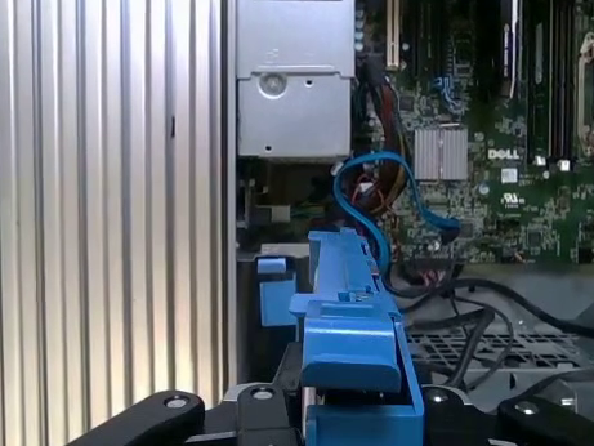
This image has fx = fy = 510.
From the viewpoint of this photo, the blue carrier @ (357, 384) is one hundred nine millimetres away.
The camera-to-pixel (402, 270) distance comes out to four hundred thirty-three millimetres.
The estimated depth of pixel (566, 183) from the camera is four hundred twenty-eight millimetres.
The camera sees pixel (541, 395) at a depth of three hundred thirty-five millimetres.
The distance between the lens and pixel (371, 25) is four hundred thirteen millimetres.
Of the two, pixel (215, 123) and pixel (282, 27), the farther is pixel (215, 123).
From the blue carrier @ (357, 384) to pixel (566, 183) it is three hundred ninety millimetres.
